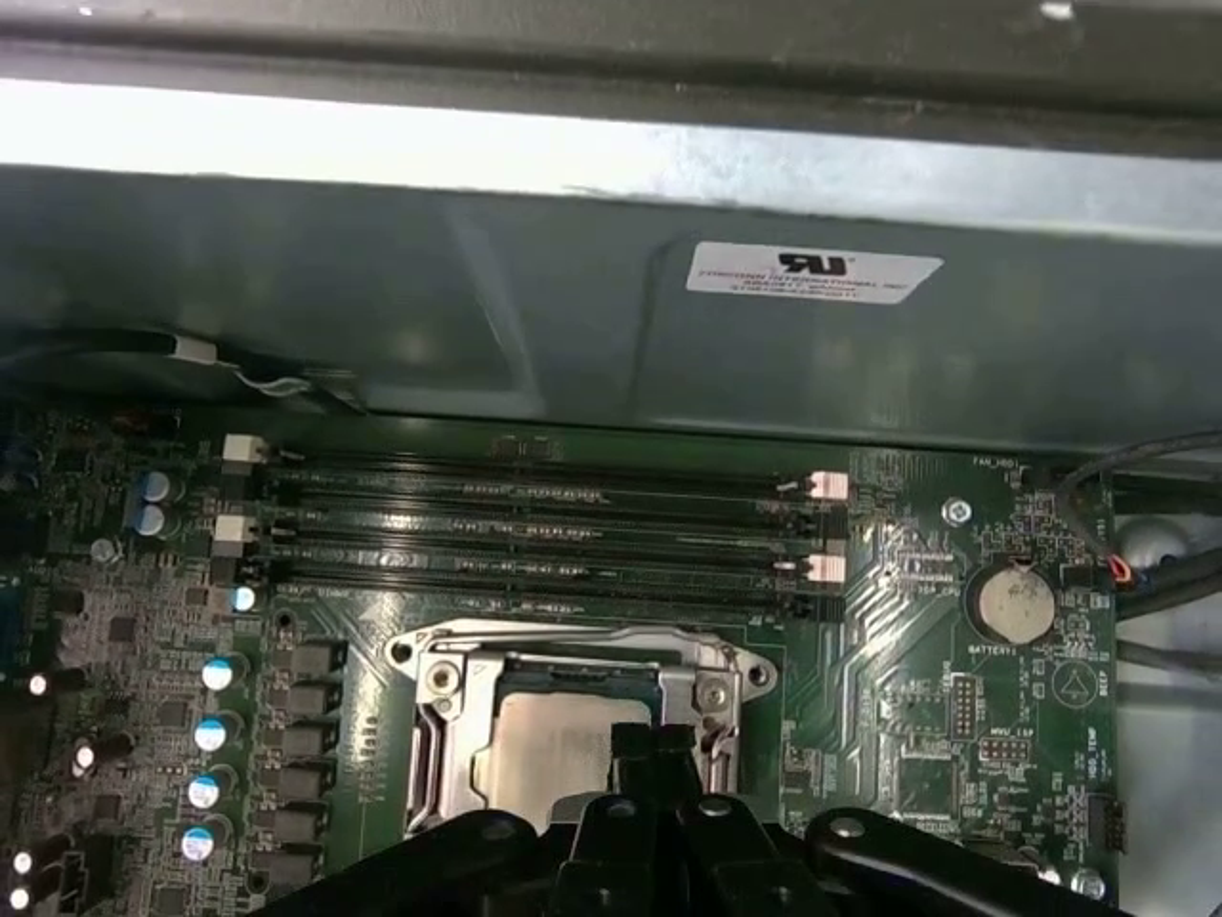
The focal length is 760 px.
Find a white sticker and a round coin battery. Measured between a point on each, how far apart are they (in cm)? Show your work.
White sticker: pixel (812, 268), depth ~ 9.6 cm
Round coin battery: pixel (1011, 604), depth ~ 19.6 cm
Offset in the image plane ~ 10.0 cm
Depth offset = 19.6 - 9.6 = 10.0 cm
Total distance = sqrt(offset in the image plane**2 + depth offset**2) = sqrt(10.0**2 + 10.0**2) = 14.1 cm
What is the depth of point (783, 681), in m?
0.199
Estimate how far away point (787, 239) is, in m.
0.088
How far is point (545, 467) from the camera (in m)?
0.204
